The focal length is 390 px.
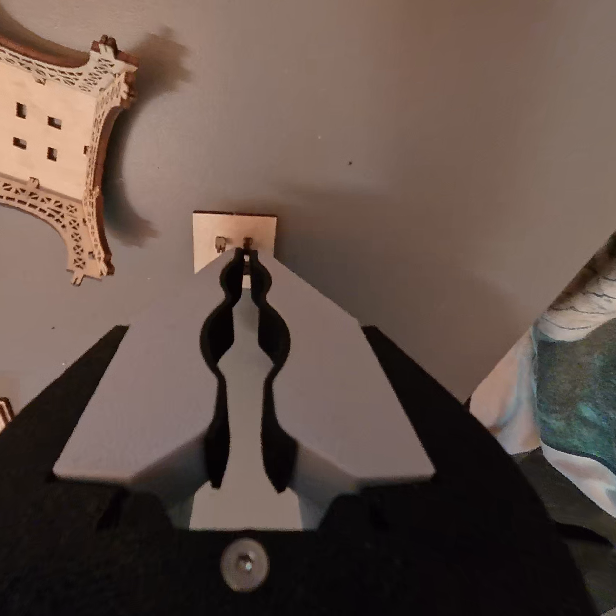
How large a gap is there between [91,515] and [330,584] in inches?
1.39

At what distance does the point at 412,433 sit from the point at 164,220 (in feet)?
0.387

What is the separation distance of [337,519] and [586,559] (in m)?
0.466

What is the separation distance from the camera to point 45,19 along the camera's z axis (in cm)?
10.6

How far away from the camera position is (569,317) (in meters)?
0.216

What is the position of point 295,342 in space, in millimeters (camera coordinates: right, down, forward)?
(-4, 8, 93)

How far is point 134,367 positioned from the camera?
0.080 meters

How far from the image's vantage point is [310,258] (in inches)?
6.45

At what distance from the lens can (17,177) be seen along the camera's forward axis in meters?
0.126

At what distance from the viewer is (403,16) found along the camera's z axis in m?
0.122

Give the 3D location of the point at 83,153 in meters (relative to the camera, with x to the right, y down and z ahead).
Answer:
(-0.080, -0.055, 0.125)

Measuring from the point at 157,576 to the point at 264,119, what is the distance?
5.10 inches

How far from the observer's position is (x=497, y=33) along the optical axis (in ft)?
0.423

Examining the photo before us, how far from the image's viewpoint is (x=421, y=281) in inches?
6.95

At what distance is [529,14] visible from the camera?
12.7 centimetres

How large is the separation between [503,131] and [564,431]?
202 mm

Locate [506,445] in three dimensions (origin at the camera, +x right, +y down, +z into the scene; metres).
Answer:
(0.141, 0.100, 0.322)

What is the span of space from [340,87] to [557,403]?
0.223 m
